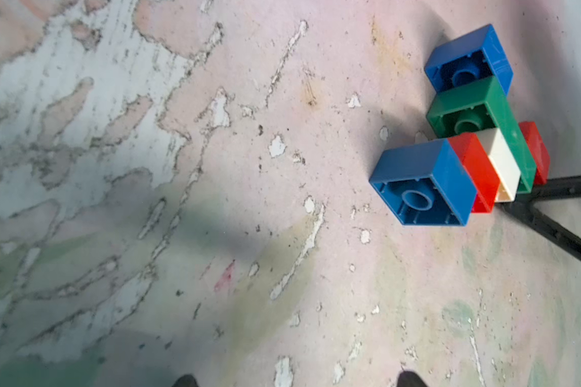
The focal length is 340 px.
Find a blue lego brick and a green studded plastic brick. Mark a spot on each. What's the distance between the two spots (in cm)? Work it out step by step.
Blue lego brick: pixel (421, 180), depth ≈ 14.6 cm
Green studded plastic brick: pixel (471, 106), depth ≈ 17.2 cm
Offset in the image plane ≈ 5.0 cm
Depth offset = 17.2 - 14.6 = 2.6 cm
Total distance = √(offset in the image plane² + depth offset²) = √(5.0² + 2.6²) = 5.6 cm
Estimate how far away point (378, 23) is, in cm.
16.6
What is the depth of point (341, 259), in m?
0.142
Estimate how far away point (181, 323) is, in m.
0.102
